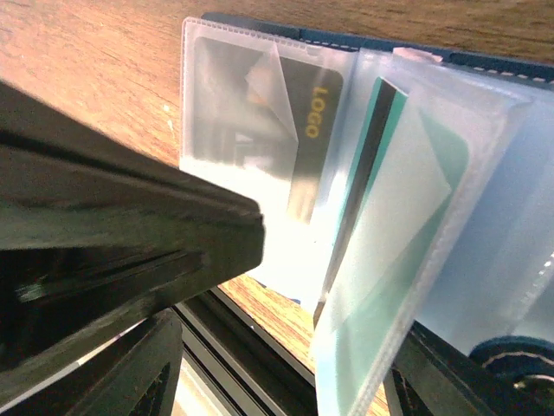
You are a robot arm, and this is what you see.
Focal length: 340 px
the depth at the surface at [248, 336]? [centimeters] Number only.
20.8
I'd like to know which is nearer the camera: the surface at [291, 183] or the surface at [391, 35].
surface at [391, 35]
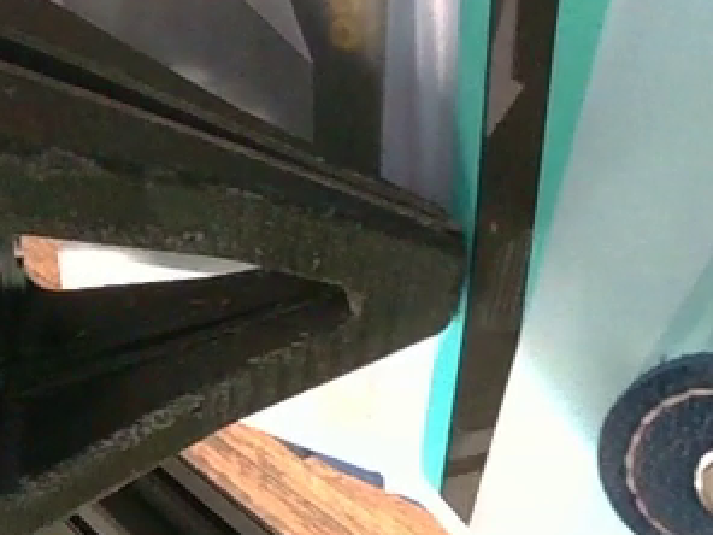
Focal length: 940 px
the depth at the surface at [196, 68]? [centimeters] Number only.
13.8
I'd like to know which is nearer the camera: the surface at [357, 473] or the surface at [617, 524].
surface at [617, 524]
